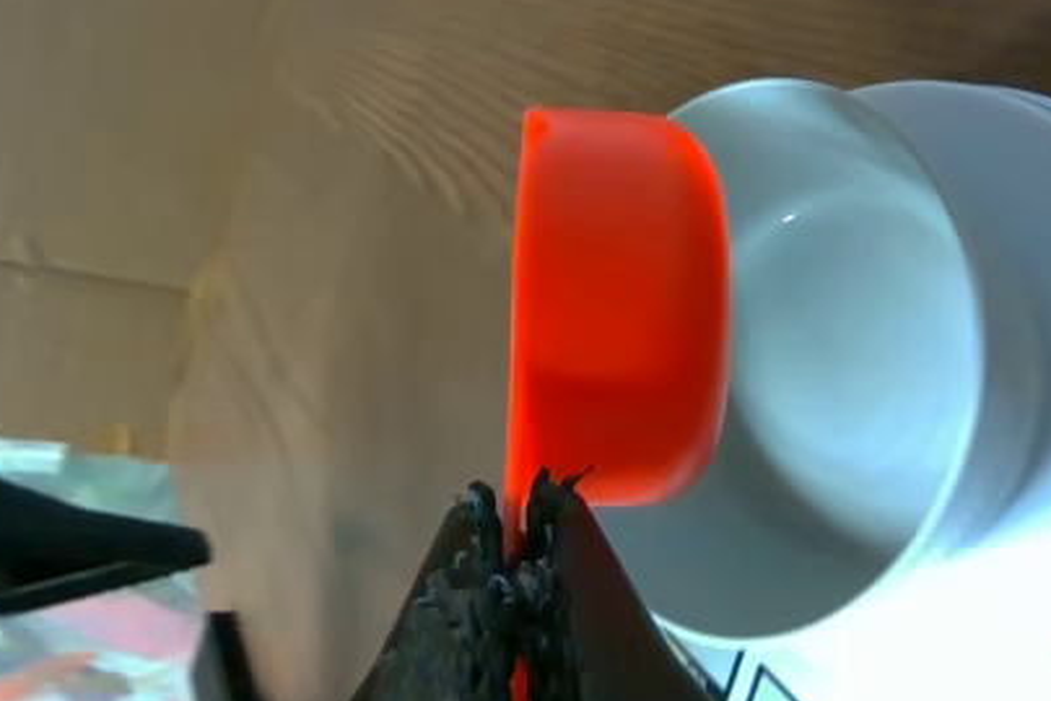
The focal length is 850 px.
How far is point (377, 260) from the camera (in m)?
0.549
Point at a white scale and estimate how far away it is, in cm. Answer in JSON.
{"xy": [1047, 634], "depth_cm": 16.2}
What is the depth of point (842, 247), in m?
0.205
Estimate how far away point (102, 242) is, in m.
0.878
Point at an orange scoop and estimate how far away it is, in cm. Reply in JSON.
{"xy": [618, 229], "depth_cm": 10.8}
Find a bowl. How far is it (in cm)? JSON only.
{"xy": [860, 473], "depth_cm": 19.4}
